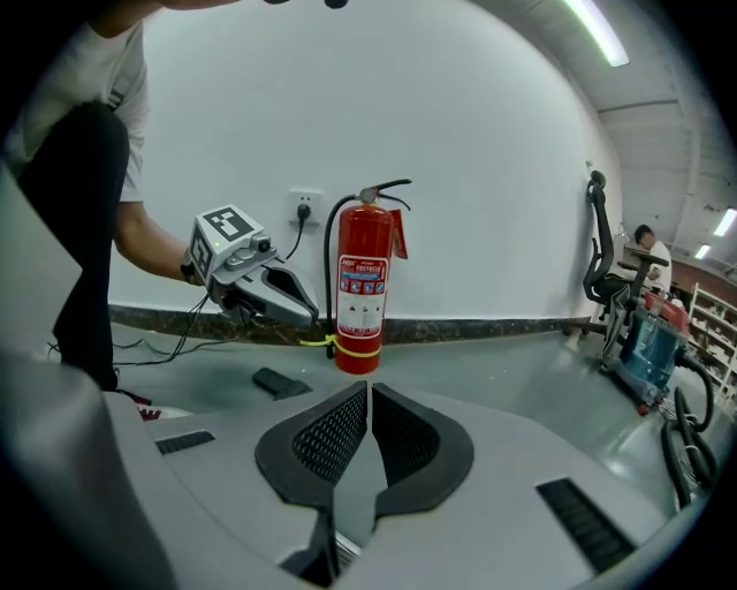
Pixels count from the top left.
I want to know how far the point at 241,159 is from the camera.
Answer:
13.6in
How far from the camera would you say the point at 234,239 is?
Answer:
7.2in
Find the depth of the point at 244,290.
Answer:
7.1in
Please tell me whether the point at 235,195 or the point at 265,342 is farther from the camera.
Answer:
the point at 265,342
